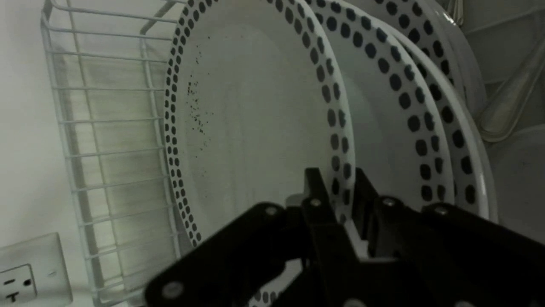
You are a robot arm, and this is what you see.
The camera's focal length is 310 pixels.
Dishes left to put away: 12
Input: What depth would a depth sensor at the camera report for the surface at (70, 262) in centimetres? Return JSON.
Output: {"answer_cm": 31.0}
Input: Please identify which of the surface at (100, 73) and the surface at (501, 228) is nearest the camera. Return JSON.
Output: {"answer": "surface at (501, 228)"}
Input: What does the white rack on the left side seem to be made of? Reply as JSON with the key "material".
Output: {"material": "coated metal wire"}
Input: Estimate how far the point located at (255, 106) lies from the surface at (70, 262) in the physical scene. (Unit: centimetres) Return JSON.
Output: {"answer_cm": 24.7}
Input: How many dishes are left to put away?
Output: There are 12 dishes left to put away.
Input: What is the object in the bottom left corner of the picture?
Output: It is a white electrical wall outlet.
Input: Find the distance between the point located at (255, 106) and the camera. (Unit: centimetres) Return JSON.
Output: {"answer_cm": 23.7}
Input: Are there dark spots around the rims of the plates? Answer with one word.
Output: Yes
